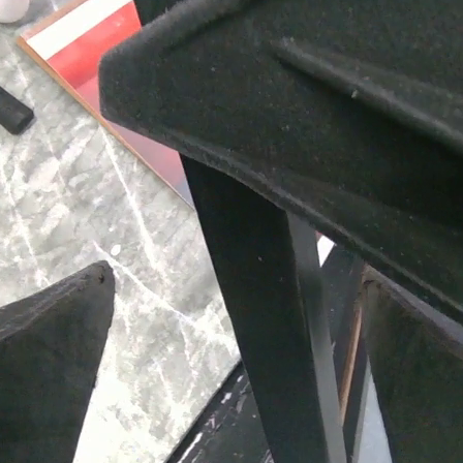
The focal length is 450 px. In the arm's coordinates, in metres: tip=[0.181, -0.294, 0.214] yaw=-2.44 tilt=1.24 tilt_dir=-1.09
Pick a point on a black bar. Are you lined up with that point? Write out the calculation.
Black bar: at (260, 241)
Going straight down, the gripper lands at: (90, 312)
Offset right in the image ≈ -0.021 m (as if seen from straight overhead; perspective puts the point's pixel right of the landing spot)
Offset up in the image ≈ -0.002 m
Image right, in the arm's axes = (cos(yaw), sin(yaw)) = (cos(-2.44), sin(-2.44)) = (-0.764, -0.645)
Image up, in the arm's axes = (-sin(yaw), cos(yaw)) = (0.645, -0.764)
Move = offset right * image right + offset up * image up = -0.021 * (-0.764, -0.645) + (-0.002) * (0.645, -0.764) = (0.015, 0.015) m
Goal = tip + move = (0.181, -0.294) + (0.015, 0.015) = (0.196, -0.279) m
Length of the move = sqrt(0.015^2 + 0.015^2) = 0.021 m
Lined up (within 0.02 m)? 0.021 >= 0.02, so no
